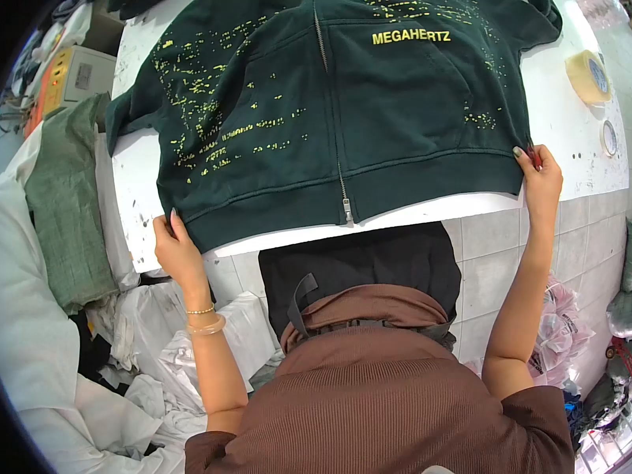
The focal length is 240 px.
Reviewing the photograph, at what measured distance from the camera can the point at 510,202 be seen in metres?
0.284

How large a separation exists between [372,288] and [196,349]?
0.285 meters

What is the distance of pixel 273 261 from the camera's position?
426mm

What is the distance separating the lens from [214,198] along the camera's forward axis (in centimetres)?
32.5

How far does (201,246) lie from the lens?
0.352 metres

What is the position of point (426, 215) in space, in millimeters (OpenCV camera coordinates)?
(150, -29, 308)

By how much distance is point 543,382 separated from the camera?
1.980 ft

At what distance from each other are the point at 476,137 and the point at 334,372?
0.346m

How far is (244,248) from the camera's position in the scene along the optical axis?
14.03 inches

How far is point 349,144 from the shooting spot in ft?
0.939

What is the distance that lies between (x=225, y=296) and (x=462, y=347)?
1481mm

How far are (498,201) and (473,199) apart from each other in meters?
0.048

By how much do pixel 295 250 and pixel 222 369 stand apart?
0.736 feet

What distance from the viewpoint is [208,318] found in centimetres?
31.9

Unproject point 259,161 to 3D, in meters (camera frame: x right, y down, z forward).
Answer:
(-0.077, -0.099, 0.305)

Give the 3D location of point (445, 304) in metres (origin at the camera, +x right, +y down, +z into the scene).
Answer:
(0.216, 0.116, 0.358)

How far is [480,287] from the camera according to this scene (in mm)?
1099

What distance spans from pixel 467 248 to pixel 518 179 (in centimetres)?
95.0
